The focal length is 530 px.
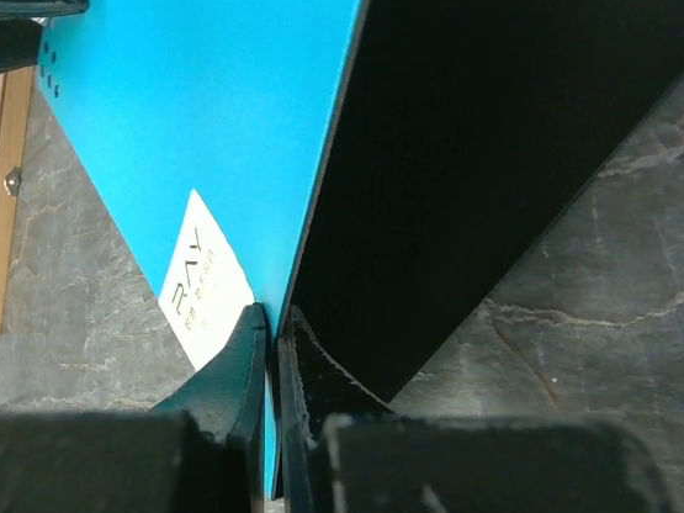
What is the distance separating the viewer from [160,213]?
0.195 meters

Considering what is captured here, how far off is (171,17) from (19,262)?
0.352 meters

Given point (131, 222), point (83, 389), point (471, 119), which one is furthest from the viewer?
point (83, 389)

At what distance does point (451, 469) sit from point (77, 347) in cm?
37.1

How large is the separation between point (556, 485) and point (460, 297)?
14.0 centimetres

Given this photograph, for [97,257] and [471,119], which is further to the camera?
[97,257]

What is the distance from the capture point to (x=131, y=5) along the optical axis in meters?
0.215

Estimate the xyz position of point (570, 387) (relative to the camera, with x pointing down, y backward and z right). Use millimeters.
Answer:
(35, -150, 61)

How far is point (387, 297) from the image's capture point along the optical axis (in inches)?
6.96

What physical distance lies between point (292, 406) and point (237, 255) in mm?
79

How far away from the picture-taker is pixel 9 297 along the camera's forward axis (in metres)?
0.448

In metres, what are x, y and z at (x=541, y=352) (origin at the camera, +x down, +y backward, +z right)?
(0.027, -0.156, 0.055)

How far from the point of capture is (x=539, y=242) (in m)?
0.159

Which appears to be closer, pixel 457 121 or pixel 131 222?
pixel 457 121

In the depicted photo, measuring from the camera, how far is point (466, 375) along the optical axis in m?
0.169

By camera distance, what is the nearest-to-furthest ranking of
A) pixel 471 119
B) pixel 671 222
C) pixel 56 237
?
pixel 671 222
pixel 471 119
pixel 56 237

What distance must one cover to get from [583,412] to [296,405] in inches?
3.89

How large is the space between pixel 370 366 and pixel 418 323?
23mm

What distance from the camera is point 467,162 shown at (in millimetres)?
162

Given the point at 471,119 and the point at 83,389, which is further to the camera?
the point at 83,389

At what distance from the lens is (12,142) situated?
45.3 centimetres

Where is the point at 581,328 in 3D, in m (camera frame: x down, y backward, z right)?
(0.019, -0.150, 0.063)

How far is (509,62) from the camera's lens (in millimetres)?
155
